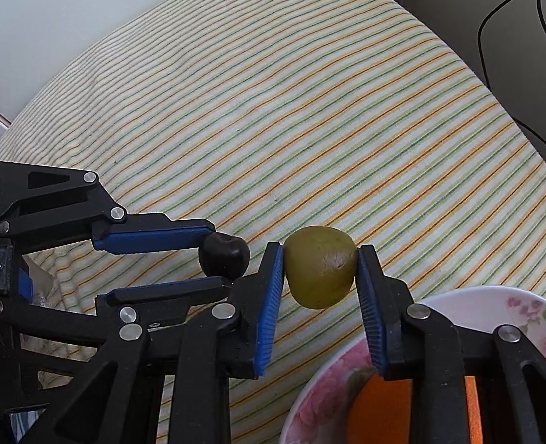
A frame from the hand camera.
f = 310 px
<question>Compute the depth difference, the spot at pixel (288, 192) minus the spot at pixel (453, 355). Answer in millimeters. Number only.</question>
<answer>121</answer>
<question>Along the viewing direction, how far away is the spot at pixel (535, 8)? Answer in millimeters. Number only.</question>
<answer>178</answer>
<question>Tell me the distance between the spot at pixel (318, 283) and the spot at pixel (287, 68). Answer in millimeters. Number only.</question>
<answer>160</answer>
<question>How far into the scene is the spot at pixel (318, 283), counting from the camera? Answer in millimeters. Number only.</question>
<answer>115</answer>
